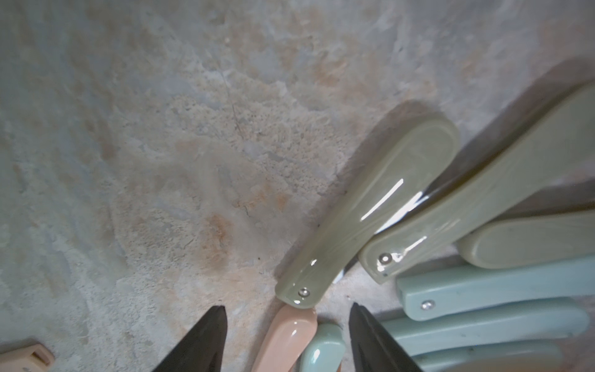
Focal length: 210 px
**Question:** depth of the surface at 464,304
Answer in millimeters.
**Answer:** 93 mm.

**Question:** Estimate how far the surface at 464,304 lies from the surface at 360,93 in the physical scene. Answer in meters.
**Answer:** 0.098 m.

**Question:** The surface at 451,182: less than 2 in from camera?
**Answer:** No.

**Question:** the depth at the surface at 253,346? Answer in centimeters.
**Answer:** 12.4 cm.

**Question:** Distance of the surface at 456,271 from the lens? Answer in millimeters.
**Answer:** 96 mm.

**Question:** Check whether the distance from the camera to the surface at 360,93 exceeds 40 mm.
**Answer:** Yes.

